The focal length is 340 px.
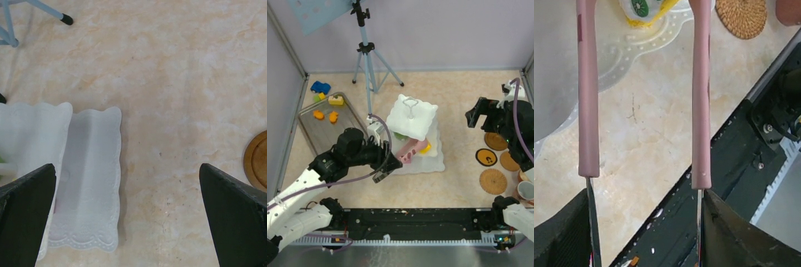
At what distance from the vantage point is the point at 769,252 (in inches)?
3.22

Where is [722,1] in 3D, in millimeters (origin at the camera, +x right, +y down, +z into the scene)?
(70, -171, 458)

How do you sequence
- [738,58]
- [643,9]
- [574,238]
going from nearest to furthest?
[574,238] → [643,9] → [738,58]

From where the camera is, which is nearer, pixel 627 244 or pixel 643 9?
pixel 643 9

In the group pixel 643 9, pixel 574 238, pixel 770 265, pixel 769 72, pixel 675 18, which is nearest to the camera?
pixel 770 265

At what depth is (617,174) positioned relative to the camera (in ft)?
1.113

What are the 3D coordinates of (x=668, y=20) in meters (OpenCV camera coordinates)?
(0.000, -0.067, 0.207)

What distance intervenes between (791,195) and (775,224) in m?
0.057

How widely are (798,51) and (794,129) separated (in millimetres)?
128

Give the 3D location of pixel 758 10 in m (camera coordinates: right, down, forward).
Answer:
(0.127, -0.173, 0.501)

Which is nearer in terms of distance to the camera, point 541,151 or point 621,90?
point 541,151

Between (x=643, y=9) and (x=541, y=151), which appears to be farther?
(x=541, y=151)

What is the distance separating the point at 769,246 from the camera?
3.41 inches

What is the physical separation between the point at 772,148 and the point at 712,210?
391 mm

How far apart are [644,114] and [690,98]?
71 millimetres

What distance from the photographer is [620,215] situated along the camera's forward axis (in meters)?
0.337

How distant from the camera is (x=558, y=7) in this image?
0.553 ft

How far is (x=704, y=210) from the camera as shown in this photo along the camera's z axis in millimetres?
137

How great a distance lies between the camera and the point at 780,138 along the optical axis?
50.0 centimetres

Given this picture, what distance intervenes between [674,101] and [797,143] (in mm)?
243

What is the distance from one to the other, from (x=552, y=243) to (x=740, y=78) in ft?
1.387

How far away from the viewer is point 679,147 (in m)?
0.394

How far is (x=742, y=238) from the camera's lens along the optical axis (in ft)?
0.303
